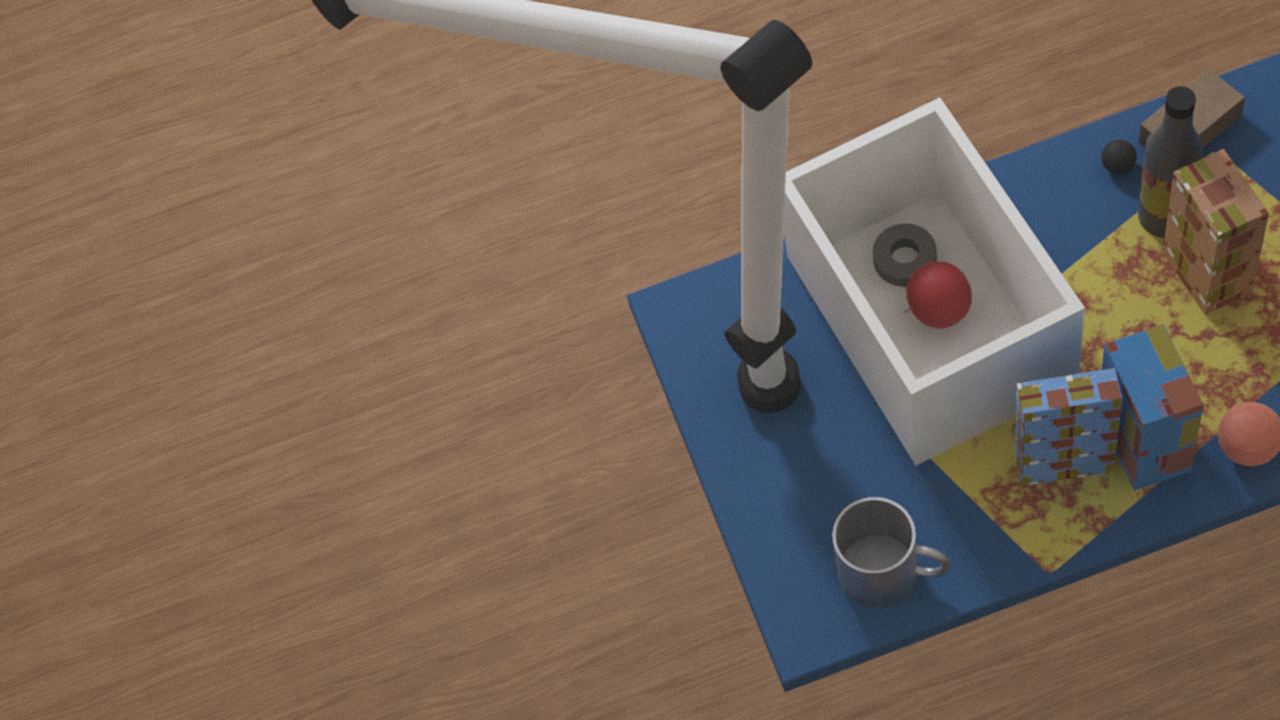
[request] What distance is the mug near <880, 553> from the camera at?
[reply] 7.8 ft.
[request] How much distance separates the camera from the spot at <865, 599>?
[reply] 7.7 ft.
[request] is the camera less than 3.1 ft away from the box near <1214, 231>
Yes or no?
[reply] No.
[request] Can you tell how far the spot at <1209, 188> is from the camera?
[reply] 7.7 ft.
